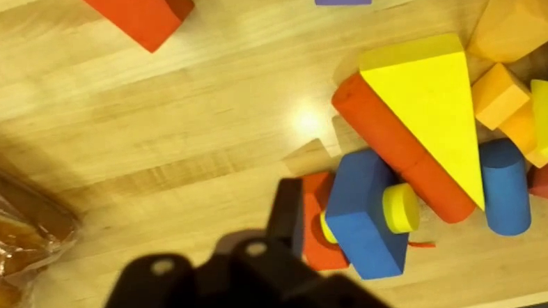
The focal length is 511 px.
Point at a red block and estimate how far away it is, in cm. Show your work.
Position in the image: (403, 150)
Edges: (388, 163), (416, 138)
Apparent span = √((416 - 388)² + (163 - 138)²) = 38 px
True span ≈ 3.1 cm
Depth = focal length × true span / apparent span = 511 × 3.1 / 38 = 41.7 cm
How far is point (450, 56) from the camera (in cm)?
35.3
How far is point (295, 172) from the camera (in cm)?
46.0
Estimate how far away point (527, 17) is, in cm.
32.5
